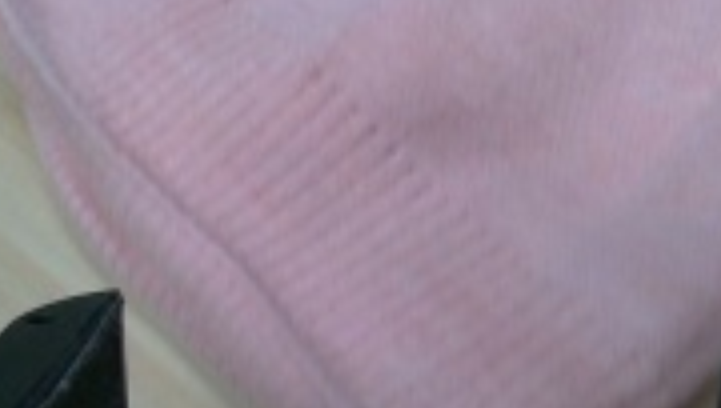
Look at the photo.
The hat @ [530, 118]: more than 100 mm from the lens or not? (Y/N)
Y

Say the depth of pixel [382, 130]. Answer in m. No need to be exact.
0.17 m

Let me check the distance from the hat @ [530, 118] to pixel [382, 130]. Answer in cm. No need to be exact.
3 cm

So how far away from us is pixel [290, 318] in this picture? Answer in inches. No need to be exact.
6 in

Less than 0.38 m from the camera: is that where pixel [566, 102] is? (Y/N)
Y

